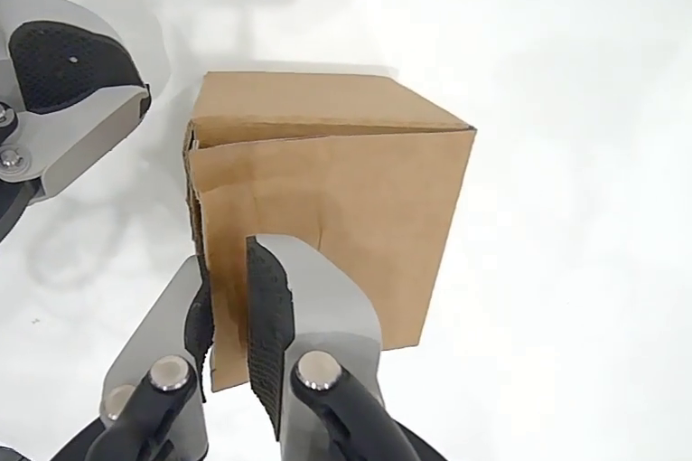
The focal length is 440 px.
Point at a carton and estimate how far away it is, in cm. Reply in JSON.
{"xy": [347, 194], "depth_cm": 12.3}
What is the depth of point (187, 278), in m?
0.116
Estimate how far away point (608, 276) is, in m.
0.237
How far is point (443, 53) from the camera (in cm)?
18.3
